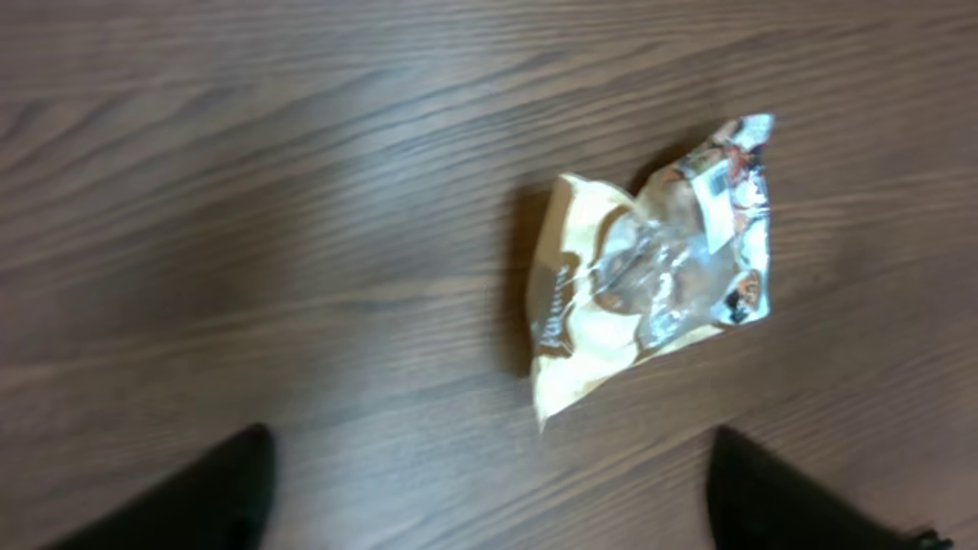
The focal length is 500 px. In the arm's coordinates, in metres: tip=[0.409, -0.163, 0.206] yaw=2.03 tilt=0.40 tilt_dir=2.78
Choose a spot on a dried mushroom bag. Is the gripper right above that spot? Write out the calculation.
Dried mushroom bag: pixel (650, 262)
Going straight down, the gripper lands at: (384, 268)
Error right in the picture ≈ 0.155 m
Error up in the picture ≈ 0.004 m
Picture right, in the arm's axes = (cos(yaw), sin(yaw)) = (cos(2.03), sin(2.03)) = (-0.443, 0.896)
Picture up, in the arm's axes = (-sin(yaw), cos(yaw)) = (-0.896, -0.443)
Move = error right × picture right + error up × picture up = 0.155 × (-0.443, 0.896) + 0.004 × (-0.896, -0.443) = (-0.072, 0.137) m
Goal = tip + move = (0.409, -0.163) + (-0.072, 0.137) = (0.337, -0.026) m
Distance to move = √((-0.072)² + 0.137²) = 0.155 m
Lined up (within 0.02 m)? 0.155 ≥ 0.02, so no
